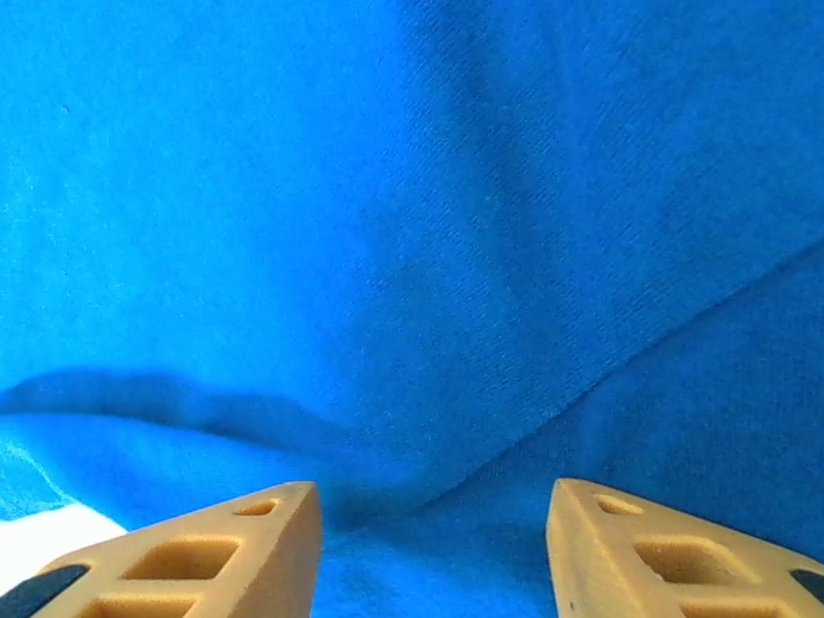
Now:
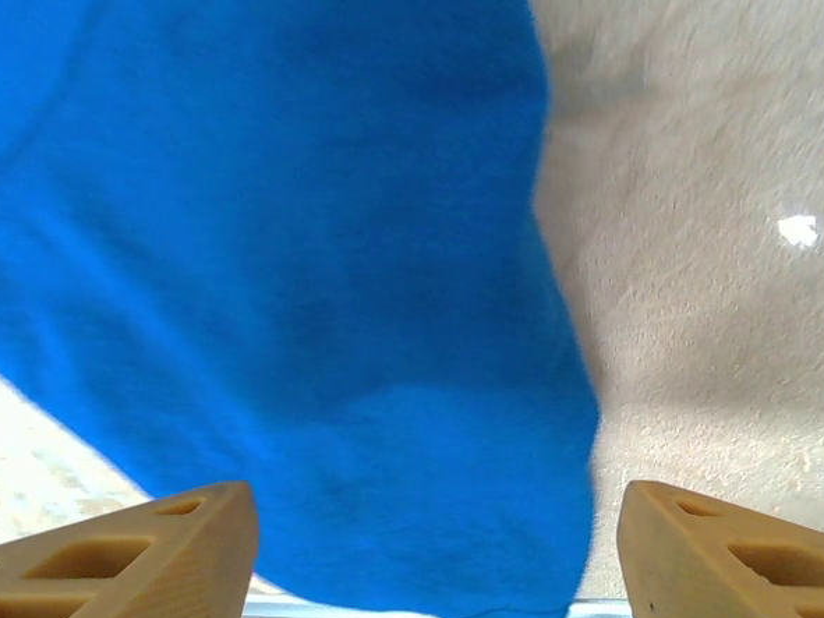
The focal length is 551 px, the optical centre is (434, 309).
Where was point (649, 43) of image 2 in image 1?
out of view
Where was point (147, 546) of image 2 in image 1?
on the gripper
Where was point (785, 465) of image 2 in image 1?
out of view
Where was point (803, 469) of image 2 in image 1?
out of view
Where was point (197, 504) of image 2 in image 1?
on the gripper
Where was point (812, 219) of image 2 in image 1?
out of view
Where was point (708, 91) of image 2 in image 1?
out of view
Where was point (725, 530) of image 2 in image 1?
on the gripper
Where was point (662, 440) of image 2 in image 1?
out of view
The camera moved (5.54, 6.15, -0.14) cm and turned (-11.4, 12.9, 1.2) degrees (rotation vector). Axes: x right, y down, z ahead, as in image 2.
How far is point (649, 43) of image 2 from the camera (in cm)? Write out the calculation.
In image 1: out of view, so can't triangulate
Estimated depth ≈ 8.2 cm
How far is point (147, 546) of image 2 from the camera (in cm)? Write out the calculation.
In image 1: it moves with the camera, so can't triangulate
Estimated depth ≈ 7.1 cm
